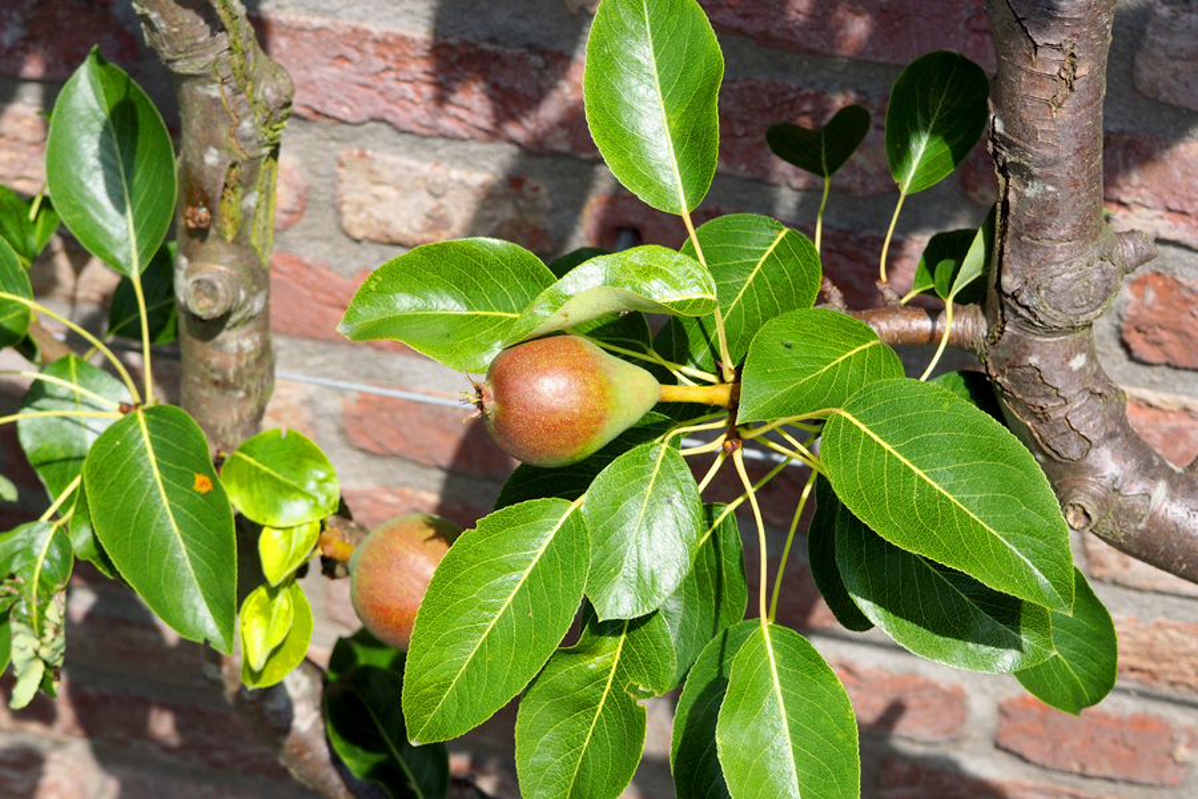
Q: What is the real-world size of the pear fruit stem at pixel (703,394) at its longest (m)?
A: 0.03 meters
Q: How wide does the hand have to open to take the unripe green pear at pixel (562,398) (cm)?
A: 4 centimeters
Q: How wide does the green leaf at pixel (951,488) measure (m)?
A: 0.05 meters
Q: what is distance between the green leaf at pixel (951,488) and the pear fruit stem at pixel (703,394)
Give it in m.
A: 0.09 meters
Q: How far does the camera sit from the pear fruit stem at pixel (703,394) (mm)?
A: 466 millimeters
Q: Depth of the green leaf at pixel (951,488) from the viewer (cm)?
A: 42 centimeters
